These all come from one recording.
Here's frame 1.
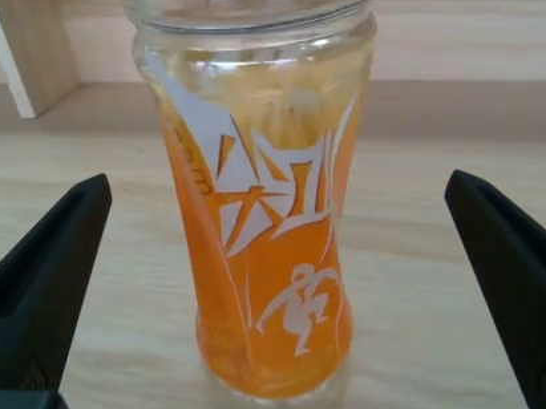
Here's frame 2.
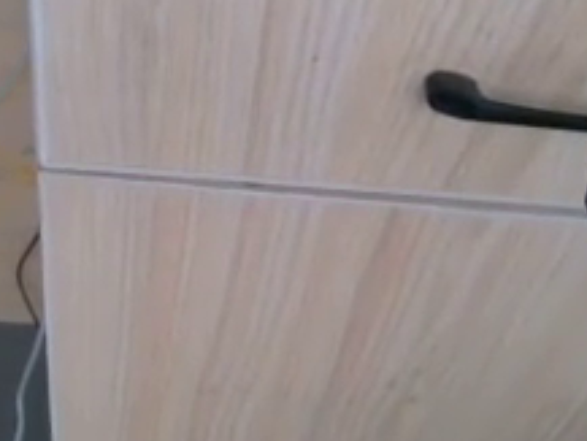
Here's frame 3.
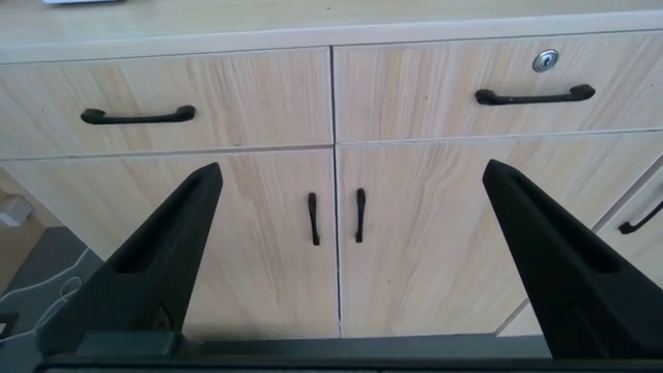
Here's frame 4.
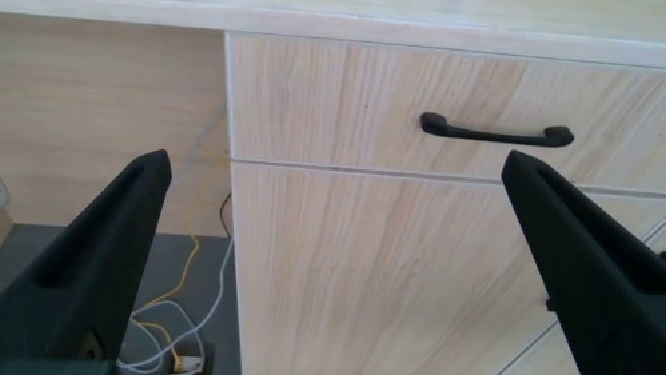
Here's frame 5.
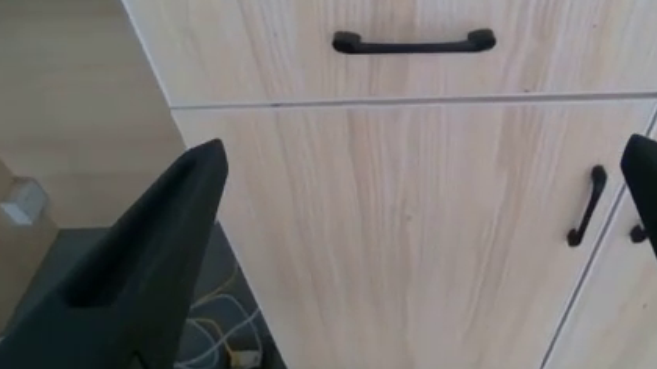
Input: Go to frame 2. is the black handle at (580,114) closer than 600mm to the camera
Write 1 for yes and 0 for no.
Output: 1
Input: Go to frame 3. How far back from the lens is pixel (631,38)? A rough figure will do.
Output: 374mm
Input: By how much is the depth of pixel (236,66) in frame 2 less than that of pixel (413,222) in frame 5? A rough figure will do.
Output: 289mm
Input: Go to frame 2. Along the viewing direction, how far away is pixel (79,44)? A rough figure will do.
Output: 348mm
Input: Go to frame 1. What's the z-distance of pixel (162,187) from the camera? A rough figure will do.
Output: 344mm
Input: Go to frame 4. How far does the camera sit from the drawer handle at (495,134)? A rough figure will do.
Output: 378mm
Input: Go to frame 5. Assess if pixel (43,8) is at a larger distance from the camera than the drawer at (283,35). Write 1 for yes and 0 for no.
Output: 1
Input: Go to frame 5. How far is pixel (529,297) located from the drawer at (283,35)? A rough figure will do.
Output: 624mm
